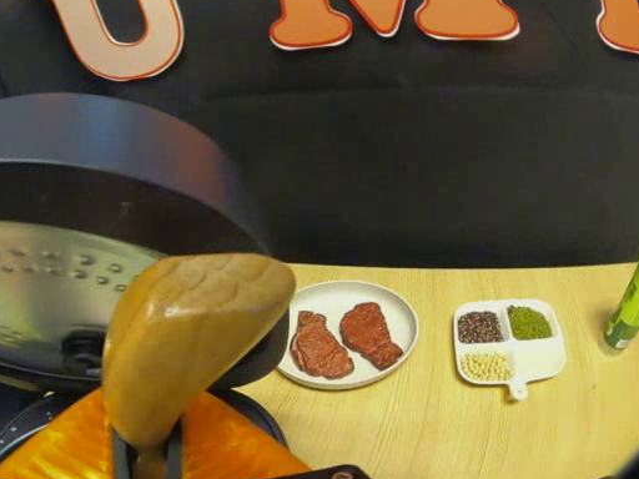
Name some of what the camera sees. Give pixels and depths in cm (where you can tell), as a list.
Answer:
- spoon (189, 342): 7.9 cm
- green bottle (638, 298)

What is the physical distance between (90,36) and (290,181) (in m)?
0.48

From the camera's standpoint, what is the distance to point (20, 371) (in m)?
0.20

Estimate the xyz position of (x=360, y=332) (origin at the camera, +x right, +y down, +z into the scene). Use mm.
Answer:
(63, 138, 533)

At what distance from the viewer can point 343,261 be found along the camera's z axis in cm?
73.0

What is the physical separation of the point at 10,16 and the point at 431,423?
3.603 ft

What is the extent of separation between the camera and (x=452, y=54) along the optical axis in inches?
19.61

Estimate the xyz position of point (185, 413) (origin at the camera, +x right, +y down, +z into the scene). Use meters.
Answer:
(-0.036, 0.063, 0.112)

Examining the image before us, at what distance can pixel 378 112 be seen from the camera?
0.57 m

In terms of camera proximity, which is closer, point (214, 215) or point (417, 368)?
point (214, 215)

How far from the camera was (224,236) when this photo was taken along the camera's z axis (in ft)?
0.33

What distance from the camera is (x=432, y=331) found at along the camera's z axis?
544 mm

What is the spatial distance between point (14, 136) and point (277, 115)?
22.00 inches

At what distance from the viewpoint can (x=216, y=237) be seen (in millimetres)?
100

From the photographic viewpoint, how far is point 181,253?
101mm

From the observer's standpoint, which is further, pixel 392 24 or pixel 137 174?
pixel 392 24

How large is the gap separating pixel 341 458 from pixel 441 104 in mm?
515

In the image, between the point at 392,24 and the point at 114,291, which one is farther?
the point at 392,24
